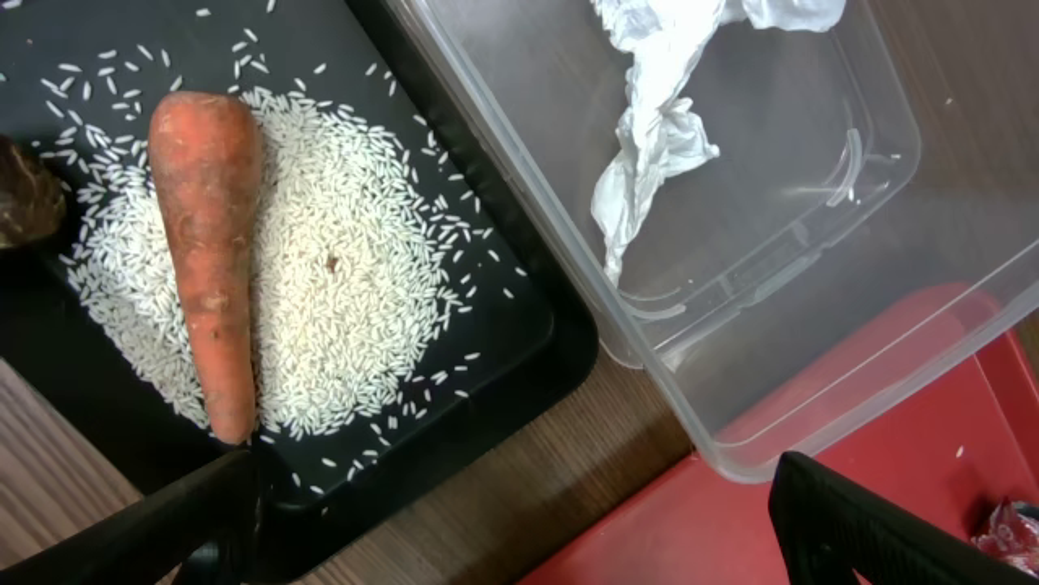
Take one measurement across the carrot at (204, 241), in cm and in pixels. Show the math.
Actual span ≈ 12.5 cm
Endpoints: (204, 95), (204, 403)
Span in pixels = 403 - 95 = 308 px
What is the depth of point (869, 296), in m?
0.282
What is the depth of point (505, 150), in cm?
14.5
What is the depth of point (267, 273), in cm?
22.6
